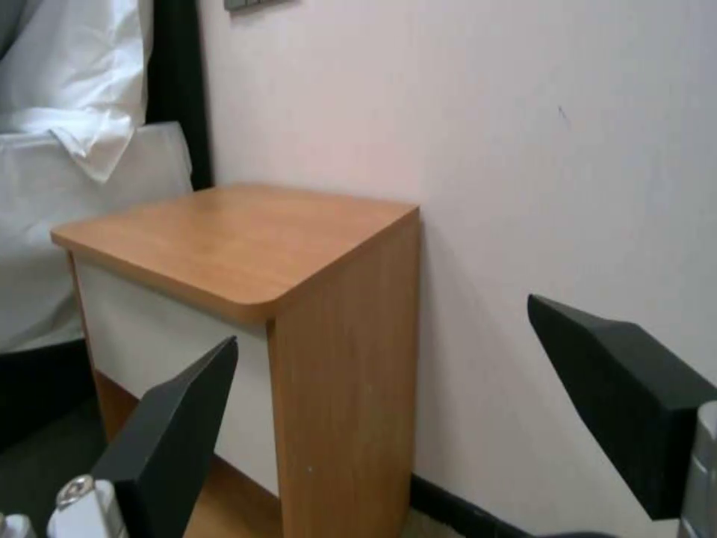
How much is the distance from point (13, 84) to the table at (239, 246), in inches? 19.7 inches.
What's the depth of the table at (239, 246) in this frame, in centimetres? 41.1 centimetres.
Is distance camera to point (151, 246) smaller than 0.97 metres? Yes.
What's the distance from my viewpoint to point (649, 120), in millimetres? 398 millimetres.
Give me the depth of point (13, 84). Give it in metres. 0.579 metres.
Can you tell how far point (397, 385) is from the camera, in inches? 22.2 inches.
